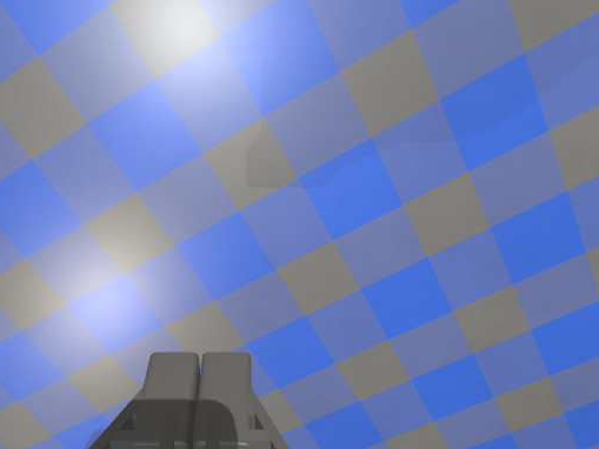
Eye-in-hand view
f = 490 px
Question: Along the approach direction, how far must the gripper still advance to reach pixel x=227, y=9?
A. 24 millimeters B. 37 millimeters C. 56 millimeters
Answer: C

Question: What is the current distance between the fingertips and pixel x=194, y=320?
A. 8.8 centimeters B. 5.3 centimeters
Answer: B

